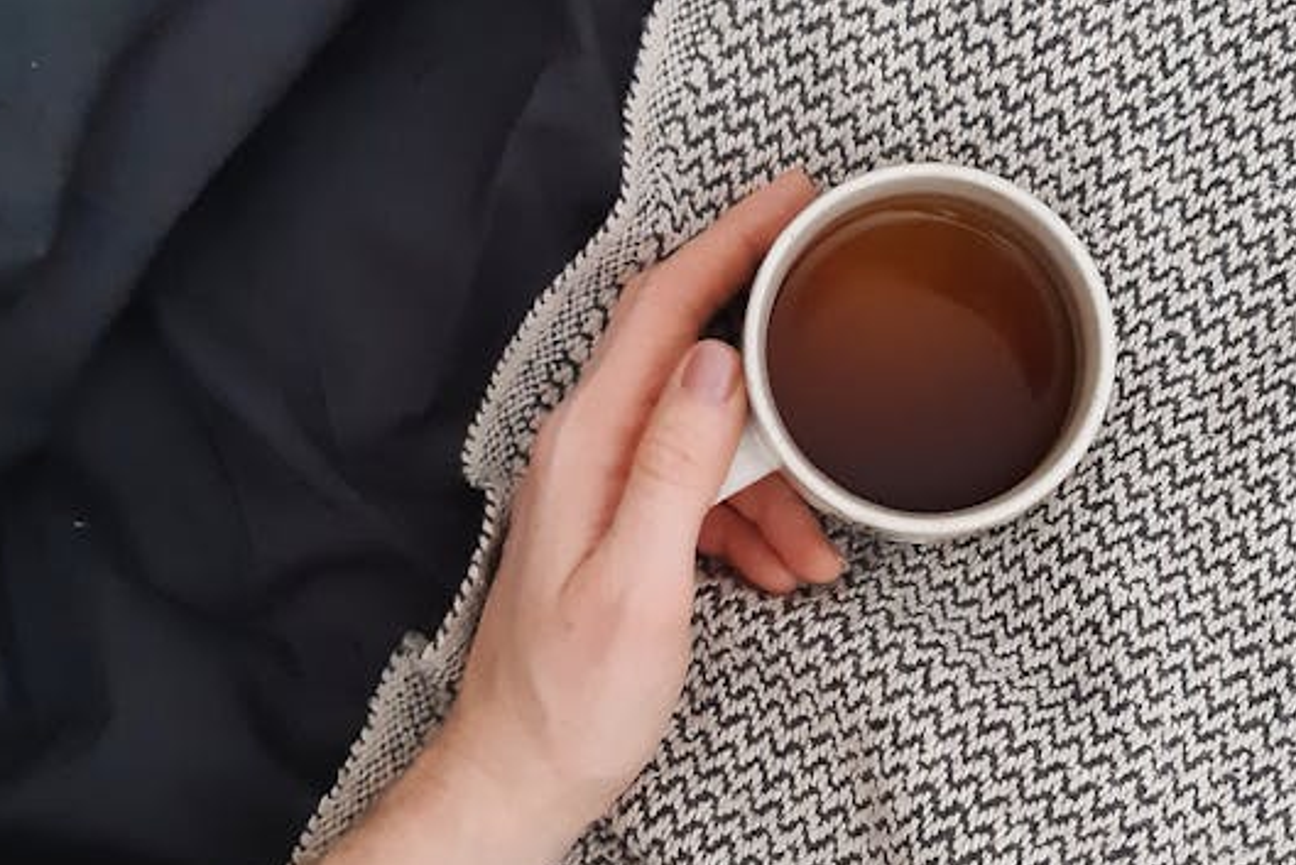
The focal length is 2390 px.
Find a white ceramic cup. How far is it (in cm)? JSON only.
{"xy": [1071, 283], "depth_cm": 55.5}
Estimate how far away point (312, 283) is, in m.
0.595
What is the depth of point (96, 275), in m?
0.564
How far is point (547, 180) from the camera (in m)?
0.593
